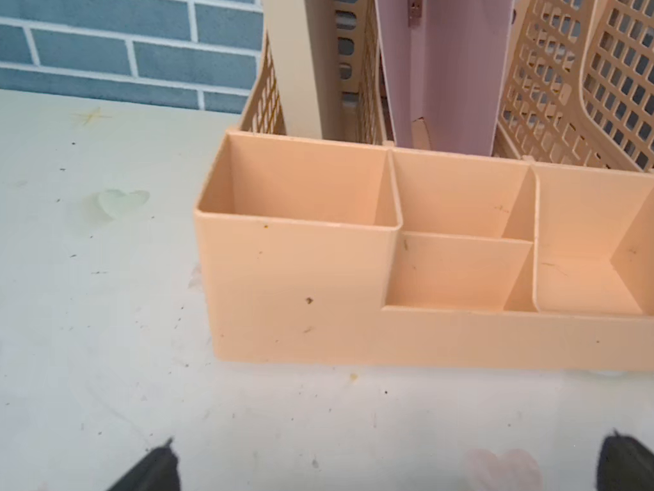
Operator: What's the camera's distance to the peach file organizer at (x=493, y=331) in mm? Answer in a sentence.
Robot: The picture puts the peach file organizer at (x=493, y=331) at a depth of 223 mm.
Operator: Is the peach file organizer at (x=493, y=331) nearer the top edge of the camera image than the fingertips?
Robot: Yes.
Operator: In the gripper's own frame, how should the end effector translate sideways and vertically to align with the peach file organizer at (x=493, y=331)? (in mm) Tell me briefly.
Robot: Move 59 mm right and 66 mm down.
